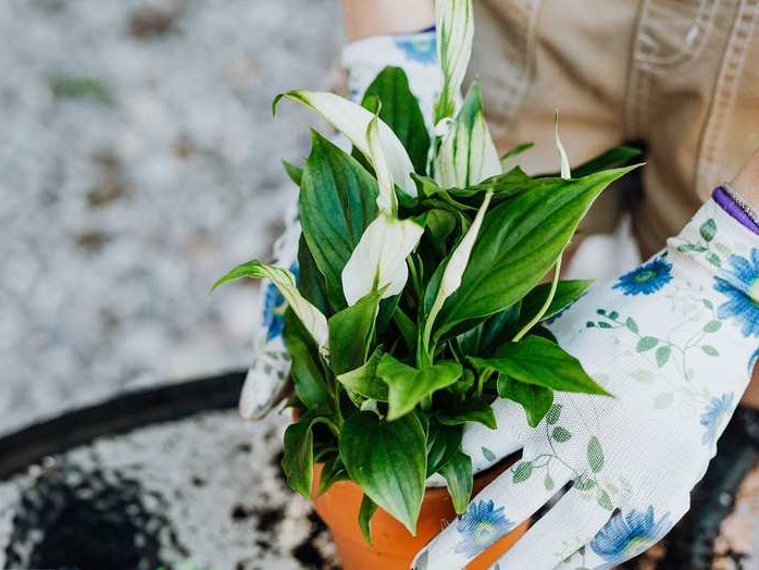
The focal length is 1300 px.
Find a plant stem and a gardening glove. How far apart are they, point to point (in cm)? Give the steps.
Plant stem: pixel (545, 304), depth ≈ 61.0 cm
Gardening glove: pixel (288, 243), depth ≈ 75.4 cm
Offset in the image plane ≈ 12.4 cm
Depth offset = 75.4 − 61.0 = 14.4 cm
Straight-line distance = √(offset in the image plane² + depth offset²) = √(12.4² + 14.4²) = 19.0 cm
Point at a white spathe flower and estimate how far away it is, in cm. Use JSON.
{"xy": [358, 134], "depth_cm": 59.6}
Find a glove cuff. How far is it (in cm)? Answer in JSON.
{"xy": [396, 57], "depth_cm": 78.6}
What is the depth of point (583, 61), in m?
0.805
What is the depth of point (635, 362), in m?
0.643
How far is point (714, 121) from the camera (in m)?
0.765
